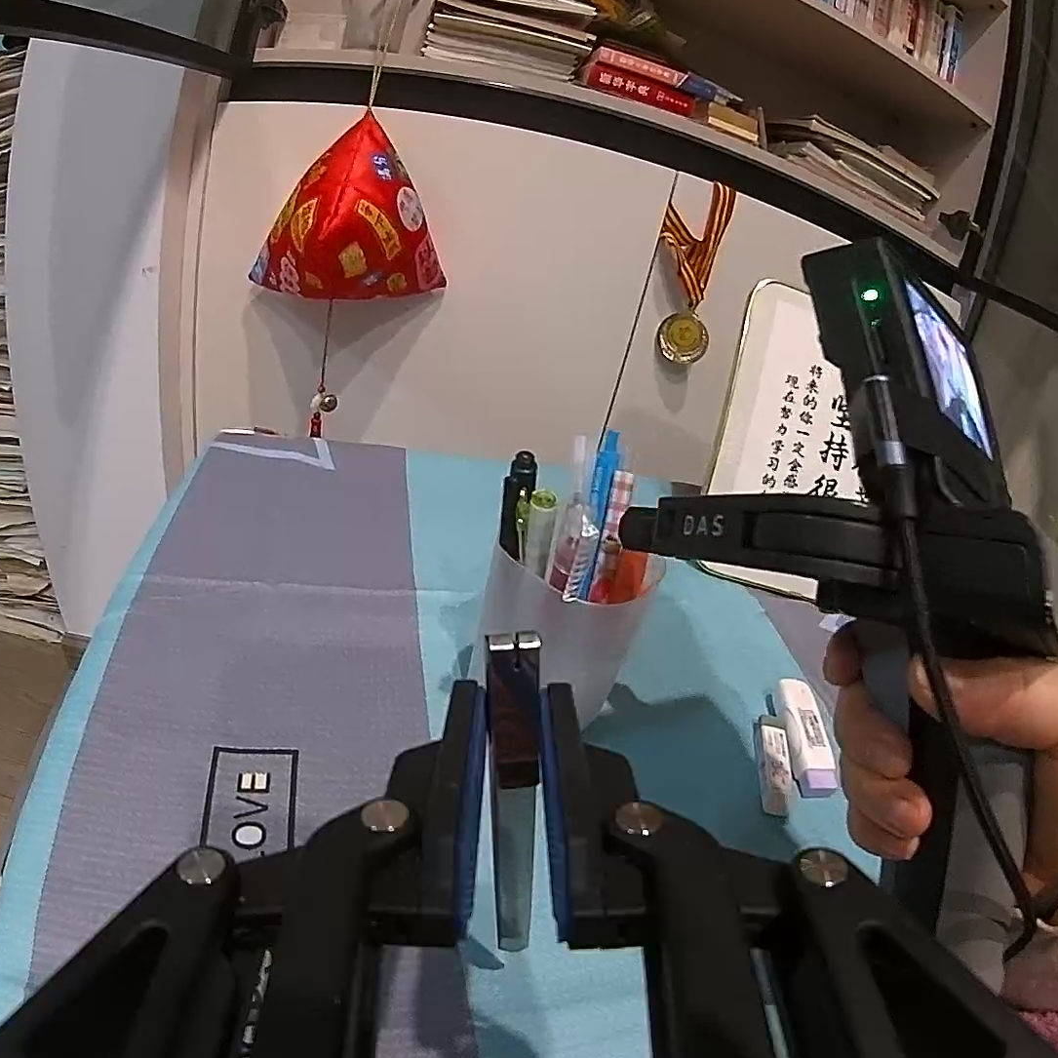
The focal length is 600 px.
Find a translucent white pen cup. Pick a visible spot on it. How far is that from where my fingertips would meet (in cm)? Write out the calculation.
Where the fingertips would meet: at (517, 706), depth ≈ 13.1 cm
Translucent white pen cup: at (589, 642), depth ≈ 24.0 cm
Ahead = object depth − fingertip depth = 24.0 − 13.1 = 10.9 cm
Right of the fingertips ≈ 2.9 cm
Down from the fingertips ≈ 0.2 cm
Total distance = √(ahead² + right² + down²) = √(10.9² + 2.9² + 0.2²) = 11.3 cm
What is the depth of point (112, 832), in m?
0.181
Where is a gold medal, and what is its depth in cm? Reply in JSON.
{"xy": [681, 337], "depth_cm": 67.5}
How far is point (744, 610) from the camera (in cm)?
41.6
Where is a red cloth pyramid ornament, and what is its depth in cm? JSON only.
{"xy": [350, 236], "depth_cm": 44.1}
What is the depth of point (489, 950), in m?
0.189
